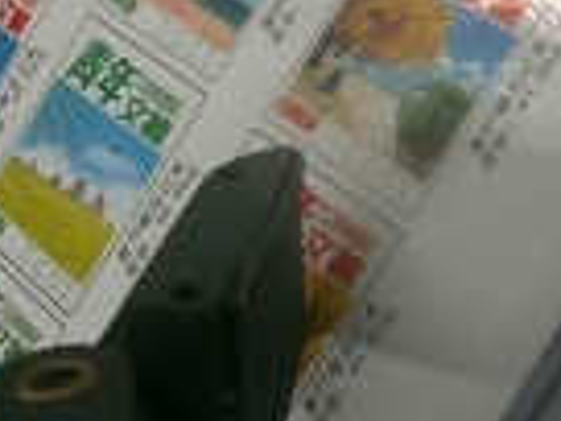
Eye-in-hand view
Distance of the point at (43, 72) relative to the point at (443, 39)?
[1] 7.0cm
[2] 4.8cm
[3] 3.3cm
1
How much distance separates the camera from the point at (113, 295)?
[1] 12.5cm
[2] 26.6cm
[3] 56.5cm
1
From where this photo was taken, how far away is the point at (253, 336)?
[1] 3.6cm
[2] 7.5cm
2
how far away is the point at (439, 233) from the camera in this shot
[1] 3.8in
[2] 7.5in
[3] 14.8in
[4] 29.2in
1
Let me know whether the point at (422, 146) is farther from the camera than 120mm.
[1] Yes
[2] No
2
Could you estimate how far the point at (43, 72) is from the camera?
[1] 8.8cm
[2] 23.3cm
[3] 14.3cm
3
